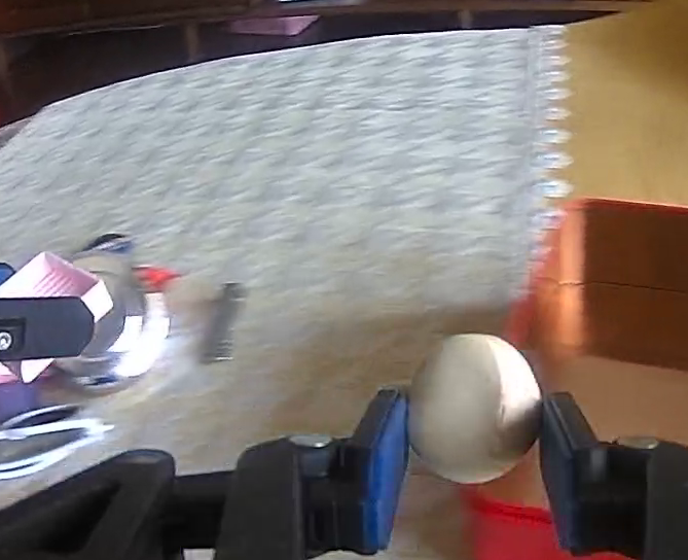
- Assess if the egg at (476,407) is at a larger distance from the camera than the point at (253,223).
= Nope
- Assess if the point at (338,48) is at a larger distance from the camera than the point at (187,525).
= Yep
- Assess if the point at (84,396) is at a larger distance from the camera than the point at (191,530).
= Yep
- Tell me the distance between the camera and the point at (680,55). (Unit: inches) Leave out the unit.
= 22.4
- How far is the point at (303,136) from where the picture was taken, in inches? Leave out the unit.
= 23.6
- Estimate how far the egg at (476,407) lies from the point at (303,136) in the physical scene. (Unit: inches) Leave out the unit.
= 19.1
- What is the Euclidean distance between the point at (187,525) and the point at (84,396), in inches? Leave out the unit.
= 13.5
